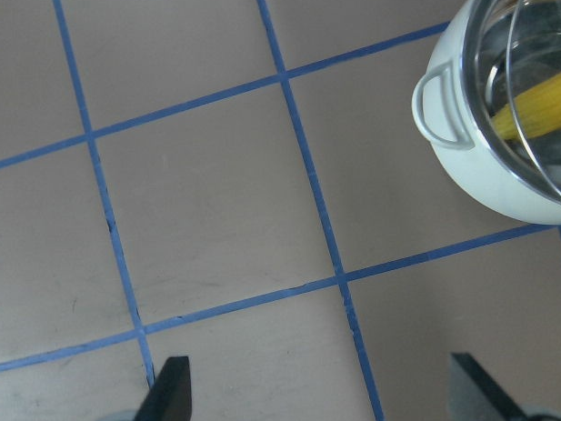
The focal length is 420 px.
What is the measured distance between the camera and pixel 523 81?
41.1cm

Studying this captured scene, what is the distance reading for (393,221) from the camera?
0.460 meters

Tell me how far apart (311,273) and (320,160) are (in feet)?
0.415

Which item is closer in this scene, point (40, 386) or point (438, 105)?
point (438, 105)

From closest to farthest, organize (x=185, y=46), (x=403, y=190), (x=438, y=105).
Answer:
(x=438, y=105), (x=403, y=190), (x=185, y=46)

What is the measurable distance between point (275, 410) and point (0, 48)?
0.543 meters

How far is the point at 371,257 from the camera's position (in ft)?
1.513

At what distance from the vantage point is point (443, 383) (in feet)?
1.474

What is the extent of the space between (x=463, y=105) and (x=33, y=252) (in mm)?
490

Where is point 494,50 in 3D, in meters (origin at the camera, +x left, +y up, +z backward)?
(-0.211, 0.158, -0.413)

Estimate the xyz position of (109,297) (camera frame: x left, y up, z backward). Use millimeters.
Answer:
(199, -102, -491)

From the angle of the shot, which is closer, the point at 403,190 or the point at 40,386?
the point at 403,190

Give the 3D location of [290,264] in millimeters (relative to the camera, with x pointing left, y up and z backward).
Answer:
(-11, -60, -470)

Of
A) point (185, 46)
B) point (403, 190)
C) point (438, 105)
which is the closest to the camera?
point (438, 105)

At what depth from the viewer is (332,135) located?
1.543ft

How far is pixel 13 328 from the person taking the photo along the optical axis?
50.3cm

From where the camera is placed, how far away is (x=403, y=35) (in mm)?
466

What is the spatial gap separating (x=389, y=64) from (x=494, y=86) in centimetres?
11.2

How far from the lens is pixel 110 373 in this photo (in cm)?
48.9

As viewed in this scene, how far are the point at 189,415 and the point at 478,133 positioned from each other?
285 mm

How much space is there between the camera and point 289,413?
46.6cm

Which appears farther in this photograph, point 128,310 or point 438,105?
point 128,310

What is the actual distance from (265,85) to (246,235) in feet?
0.566
